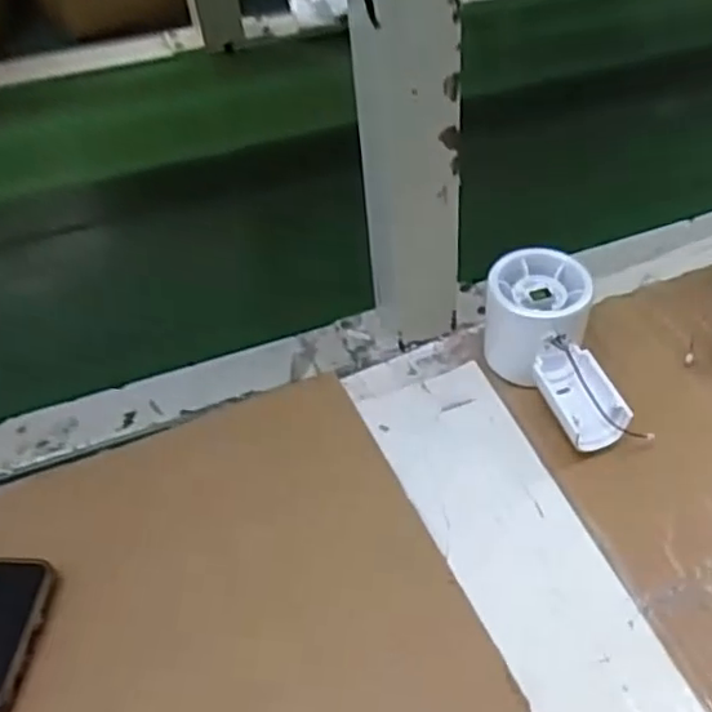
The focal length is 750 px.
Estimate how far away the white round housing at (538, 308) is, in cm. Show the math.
Opposite edges: (533, 247), (533, 386)
Real span ~ 8.1 cm
Span in the image = 386 - 247 = 139 px
Distance = focal length * real span / span in the image = 750 * 8.1 / 139 = 43.7 cm
